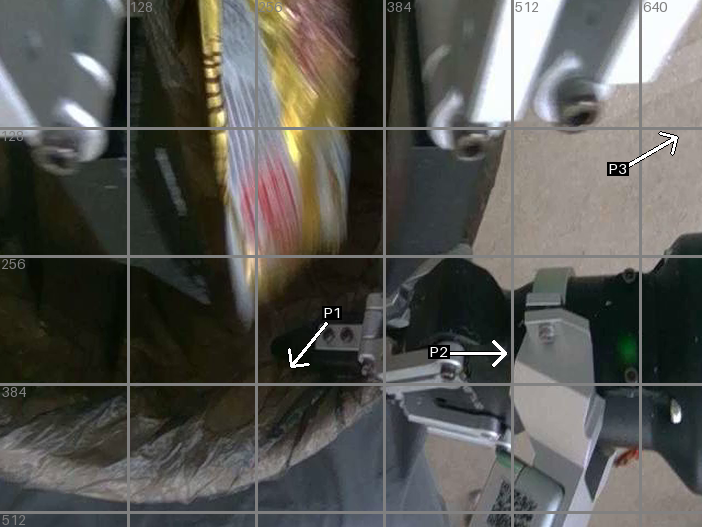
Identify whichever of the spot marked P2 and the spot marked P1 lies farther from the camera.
The spot marked P1
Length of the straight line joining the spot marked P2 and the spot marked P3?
68.7 centimeters
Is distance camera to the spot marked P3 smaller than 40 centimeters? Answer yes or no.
No
